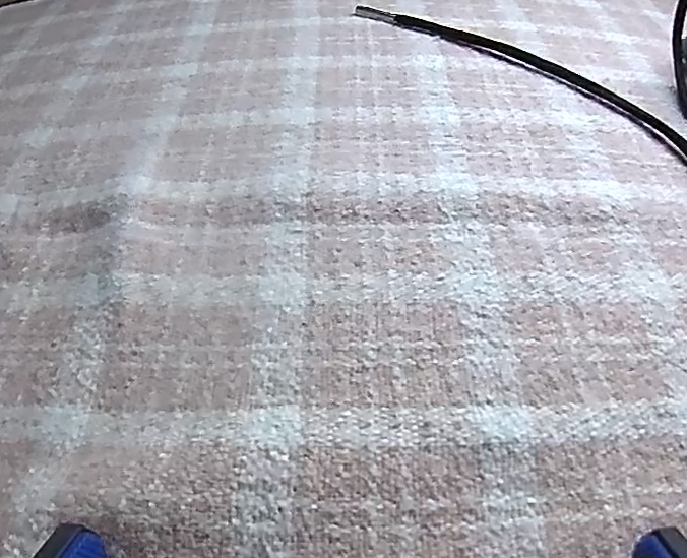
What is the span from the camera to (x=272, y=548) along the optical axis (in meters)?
0.11

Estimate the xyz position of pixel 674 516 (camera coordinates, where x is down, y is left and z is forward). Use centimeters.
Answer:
(5.0, -7.1, 11.4)

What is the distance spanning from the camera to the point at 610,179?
192mm

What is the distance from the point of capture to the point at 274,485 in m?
0.12

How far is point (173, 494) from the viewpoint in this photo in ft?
0.40

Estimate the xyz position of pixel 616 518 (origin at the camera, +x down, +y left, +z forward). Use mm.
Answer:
(49, -57, 115)

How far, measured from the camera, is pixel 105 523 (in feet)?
0.38

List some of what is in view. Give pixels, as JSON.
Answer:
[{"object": "black cable", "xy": [567, 79]}]

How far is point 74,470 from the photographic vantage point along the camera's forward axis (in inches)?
4.95

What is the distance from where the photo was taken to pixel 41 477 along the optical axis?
0.12 metres

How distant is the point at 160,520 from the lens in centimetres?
11.8
